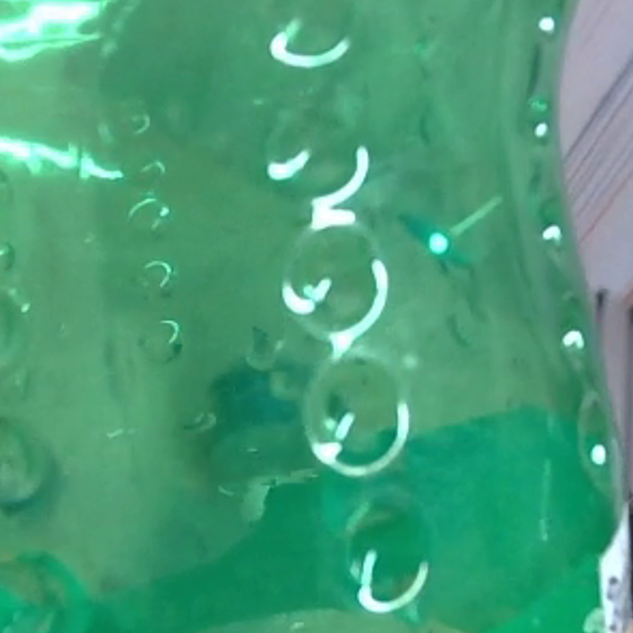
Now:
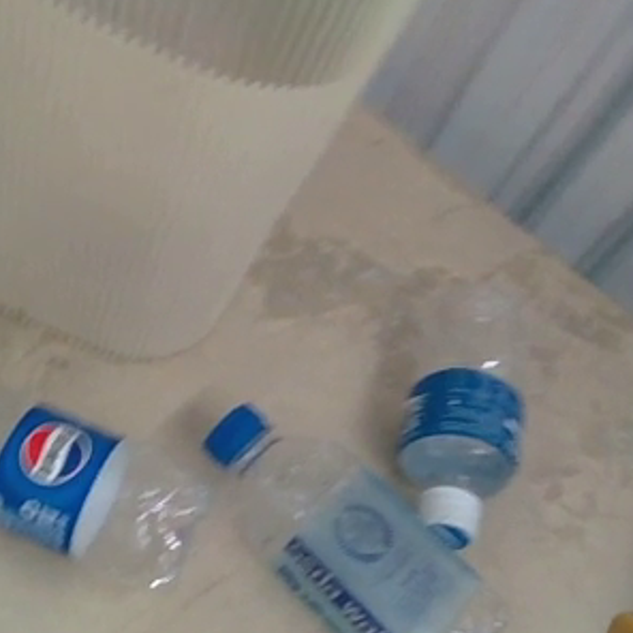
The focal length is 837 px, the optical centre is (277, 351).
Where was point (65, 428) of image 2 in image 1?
out of view
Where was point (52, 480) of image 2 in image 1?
out of view
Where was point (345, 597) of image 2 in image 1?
hidden
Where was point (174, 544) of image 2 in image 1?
out of view
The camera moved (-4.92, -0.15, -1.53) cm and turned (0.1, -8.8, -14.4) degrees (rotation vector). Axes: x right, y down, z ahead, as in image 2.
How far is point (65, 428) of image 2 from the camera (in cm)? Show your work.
Same point in image 1: out of view, so can't triangulate
Depth by eye ≈ 35.4 cm
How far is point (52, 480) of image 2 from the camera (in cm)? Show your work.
Same point in image 1: out of view, so can't triangulate
Depth by eye ≈ 34.0 cm
